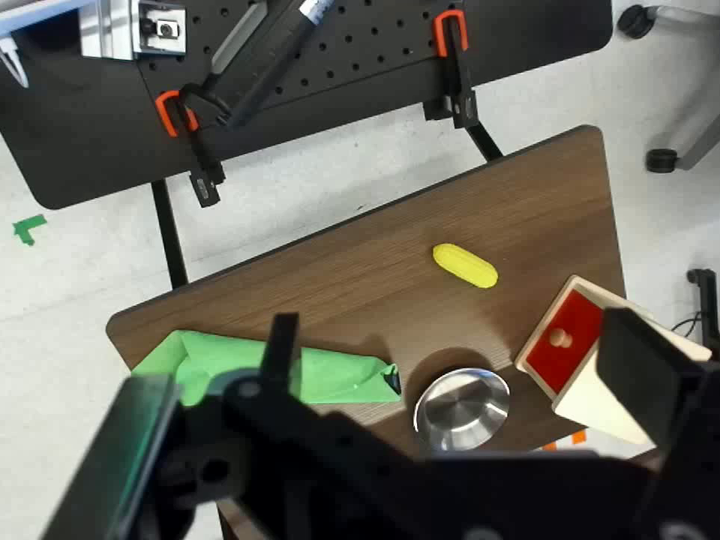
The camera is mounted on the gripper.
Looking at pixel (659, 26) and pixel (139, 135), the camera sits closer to pixel (139, 135).
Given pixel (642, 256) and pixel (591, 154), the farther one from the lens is pixel (642, 256).
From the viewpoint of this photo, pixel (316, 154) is 4.5 ft away.
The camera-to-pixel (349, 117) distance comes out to 2.1 ft.
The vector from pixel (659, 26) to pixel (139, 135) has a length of 4.6 ft.
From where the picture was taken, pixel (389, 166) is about 4.6 ft away.
